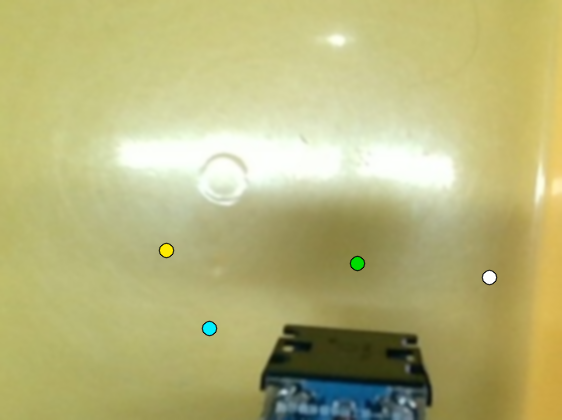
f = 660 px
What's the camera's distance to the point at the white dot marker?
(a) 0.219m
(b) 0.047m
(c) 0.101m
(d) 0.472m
(a)

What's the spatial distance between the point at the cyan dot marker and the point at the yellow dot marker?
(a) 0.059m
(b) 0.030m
(b)

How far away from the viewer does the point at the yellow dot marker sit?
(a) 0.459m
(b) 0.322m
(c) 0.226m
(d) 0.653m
(c)

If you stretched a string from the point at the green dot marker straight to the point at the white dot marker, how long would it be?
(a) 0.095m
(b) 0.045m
(b)

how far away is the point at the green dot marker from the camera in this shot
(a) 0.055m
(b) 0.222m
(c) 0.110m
(b)

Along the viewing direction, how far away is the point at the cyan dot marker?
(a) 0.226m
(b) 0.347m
(a)

